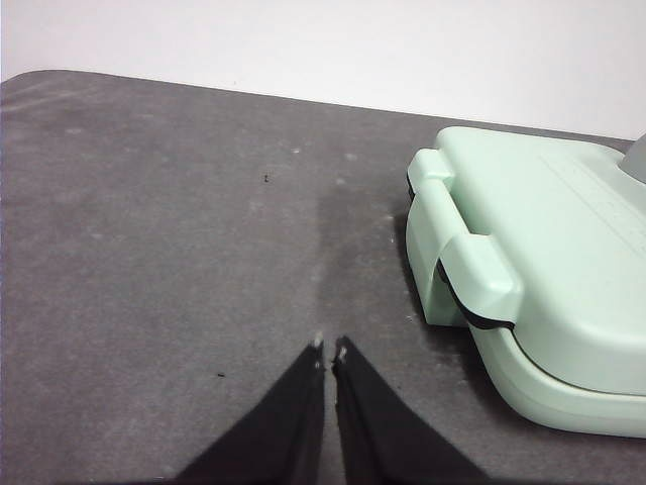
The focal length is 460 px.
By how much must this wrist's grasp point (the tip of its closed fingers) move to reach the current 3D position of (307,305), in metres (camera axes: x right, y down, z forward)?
(-0.017, 0.013, 0.187)

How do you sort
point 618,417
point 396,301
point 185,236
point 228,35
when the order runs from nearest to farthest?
point 618,417
point 396,301
point 185,236
point 228,35

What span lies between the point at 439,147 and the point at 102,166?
1.013 feet

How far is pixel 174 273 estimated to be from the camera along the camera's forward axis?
31.9 cm

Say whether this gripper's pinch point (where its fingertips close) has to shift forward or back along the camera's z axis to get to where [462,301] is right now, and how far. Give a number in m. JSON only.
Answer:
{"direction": "forward", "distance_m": 0.114}

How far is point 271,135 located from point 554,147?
0.316 metres

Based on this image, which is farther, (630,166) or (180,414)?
(630,166)

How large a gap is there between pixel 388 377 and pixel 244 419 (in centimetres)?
19.9

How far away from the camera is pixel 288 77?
2.209ft

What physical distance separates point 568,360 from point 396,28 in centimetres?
56.6

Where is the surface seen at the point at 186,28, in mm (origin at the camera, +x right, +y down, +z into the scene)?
(-197, -293, 630)

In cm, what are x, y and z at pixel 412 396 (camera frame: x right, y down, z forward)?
(4.6, 8.7, 26.0)

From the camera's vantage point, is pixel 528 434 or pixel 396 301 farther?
pixel 396 301

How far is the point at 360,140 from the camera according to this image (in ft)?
1.902

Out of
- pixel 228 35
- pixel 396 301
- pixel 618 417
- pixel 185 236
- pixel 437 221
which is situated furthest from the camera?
pixel 228 35

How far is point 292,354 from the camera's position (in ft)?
0.896

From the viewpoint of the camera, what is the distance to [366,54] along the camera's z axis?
2.168ft

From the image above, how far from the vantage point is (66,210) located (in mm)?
364

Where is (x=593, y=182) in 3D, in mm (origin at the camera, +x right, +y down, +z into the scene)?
(184, -43, 323)

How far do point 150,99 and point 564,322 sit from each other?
57.0cm

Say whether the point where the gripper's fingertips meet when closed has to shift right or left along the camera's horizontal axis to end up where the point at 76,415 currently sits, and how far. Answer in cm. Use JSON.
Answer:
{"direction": "left", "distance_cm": 12.3}

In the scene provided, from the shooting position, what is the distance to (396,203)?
1.480ft

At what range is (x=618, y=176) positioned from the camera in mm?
339

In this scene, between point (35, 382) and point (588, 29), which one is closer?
point (35, 382)

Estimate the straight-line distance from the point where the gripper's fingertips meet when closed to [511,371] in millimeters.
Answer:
137

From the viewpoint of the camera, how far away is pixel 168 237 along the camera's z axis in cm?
35.3

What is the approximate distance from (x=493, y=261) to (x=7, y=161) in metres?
0.425
